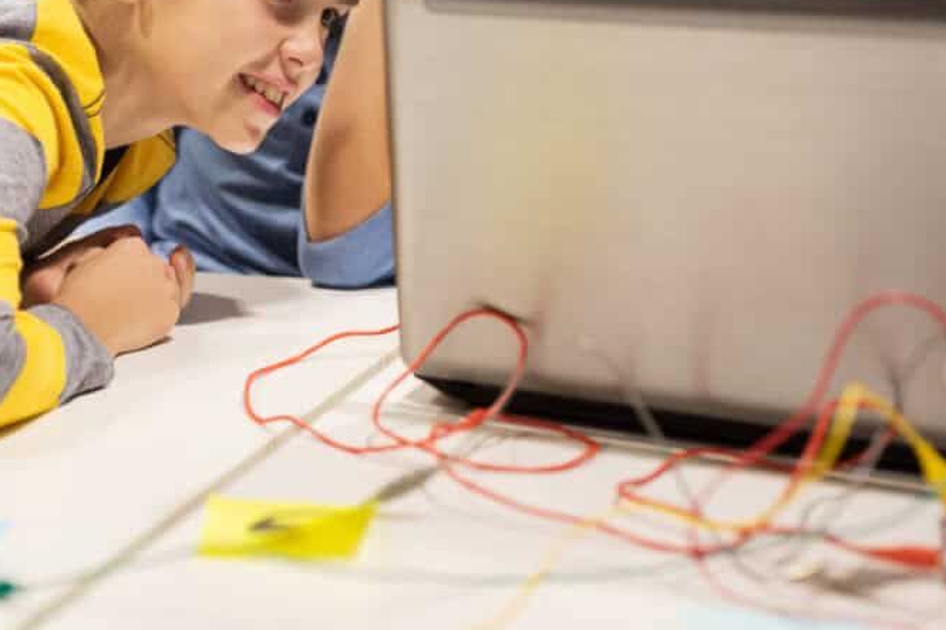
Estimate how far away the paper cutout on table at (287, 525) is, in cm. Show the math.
Opposite edges: (201, 527), (367, 534)
Real size ≈ 7.1 cm
Apparent size = sqrt((367 - 201)^2 + (534 - 527)^2) = 166 px
Focal length ≈ 1260 px
Distance = focal length * real size / apparent size = 1260 * 7.1 / 166 = 53.9 cm
